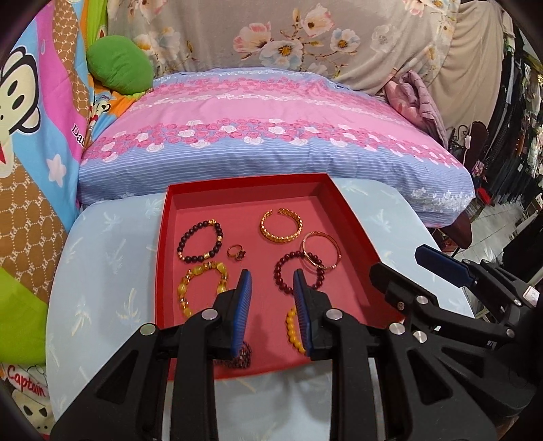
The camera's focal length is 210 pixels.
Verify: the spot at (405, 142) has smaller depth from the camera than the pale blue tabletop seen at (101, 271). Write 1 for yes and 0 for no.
0

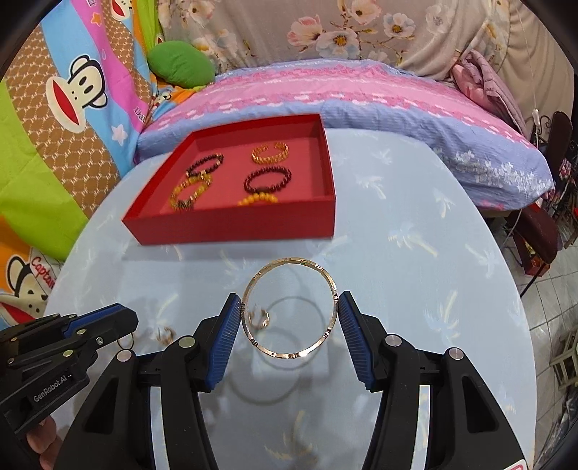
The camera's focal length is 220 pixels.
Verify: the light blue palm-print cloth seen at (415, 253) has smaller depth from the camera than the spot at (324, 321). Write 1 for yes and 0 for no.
0

